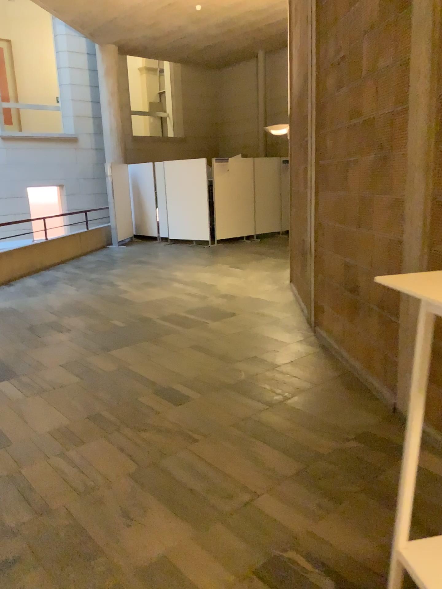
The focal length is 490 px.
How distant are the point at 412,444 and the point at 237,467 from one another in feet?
4.00

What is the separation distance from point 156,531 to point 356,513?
2.88 feet

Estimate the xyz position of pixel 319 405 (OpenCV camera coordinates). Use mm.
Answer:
(651, 762, 3195)

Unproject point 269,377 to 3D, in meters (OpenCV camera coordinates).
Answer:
(0.37, 0.67, 3.69)

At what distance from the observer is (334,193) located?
4.06 m

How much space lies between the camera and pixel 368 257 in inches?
135

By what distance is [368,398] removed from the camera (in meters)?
3.27

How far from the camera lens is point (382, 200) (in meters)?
3.13

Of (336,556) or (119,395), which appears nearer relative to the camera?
(336,556)

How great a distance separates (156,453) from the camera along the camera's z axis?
272 centimetres

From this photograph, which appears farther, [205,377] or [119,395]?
[205,377]

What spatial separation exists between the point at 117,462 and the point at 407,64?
2.64 meters

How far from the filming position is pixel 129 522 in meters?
2.18

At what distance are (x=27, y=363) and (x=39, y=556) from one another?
239 centimetres

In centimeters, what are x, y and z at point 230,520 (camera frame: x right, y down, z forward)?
(4, 102, 217)

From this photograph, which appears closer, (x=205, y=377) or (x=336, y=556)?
(x=336, y=556)

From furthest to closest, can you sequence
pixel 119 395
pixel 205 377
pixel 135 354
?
pixel 135 354, pixel 205 377, pixel 119 395

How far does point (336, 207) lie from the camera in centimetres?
402

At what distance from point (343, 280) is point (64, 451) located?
2.41 metres

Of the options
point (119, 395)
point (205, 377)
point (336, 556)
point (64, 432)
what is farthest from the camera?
point (205, 377)

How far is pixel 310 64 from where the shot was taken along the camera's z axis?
450cm

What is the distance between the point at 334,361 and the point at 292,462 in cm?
157

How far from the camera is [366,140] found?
3.30 meters
